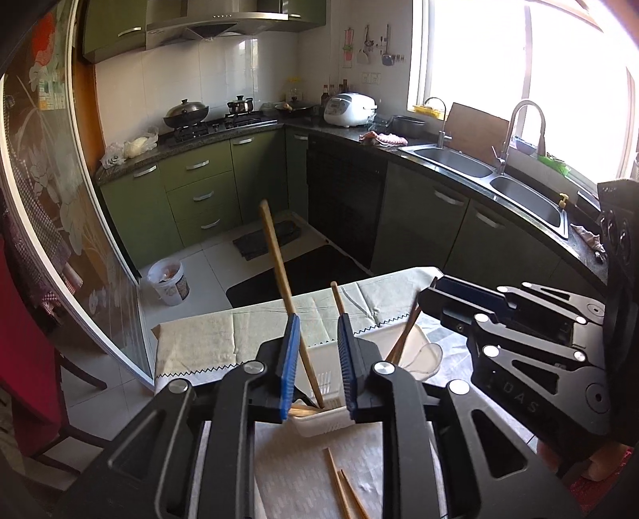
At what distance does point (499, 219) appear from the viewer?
2.155 feet

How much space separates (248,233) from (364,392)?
1.836 m

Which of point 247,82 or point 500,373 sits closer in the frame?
point 500,373

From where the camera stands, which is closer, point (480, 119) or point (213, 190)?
point (480, 119)

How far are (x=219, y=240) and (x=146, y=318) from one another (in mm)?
786

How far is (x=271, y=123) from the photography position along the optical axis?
1431 millimetres

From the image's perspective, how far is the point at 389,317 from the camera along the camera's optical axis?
419mm

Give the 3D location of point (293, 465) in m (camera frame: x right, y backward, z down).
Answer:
(-0.031, -0.236, 0.263)

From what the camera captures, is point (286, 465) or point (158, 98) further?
point (158, 98)

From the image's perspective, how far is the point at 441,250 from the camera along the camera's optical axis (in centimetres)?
93.6

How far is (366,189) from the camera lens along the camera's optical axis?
3.779 feet

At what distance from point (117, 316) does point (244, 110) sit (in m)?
1.538

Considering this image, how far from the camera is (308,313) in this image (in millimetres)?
429

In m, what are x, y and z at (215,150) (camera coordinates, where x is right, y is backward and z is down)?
(-0.629, -1.309, -0.687)

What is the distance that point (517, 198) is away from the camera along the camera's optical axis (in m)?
0.820

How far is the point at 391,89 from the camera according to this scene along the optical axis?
1.278 meters

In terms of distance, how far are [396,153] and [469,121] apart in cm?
58.4
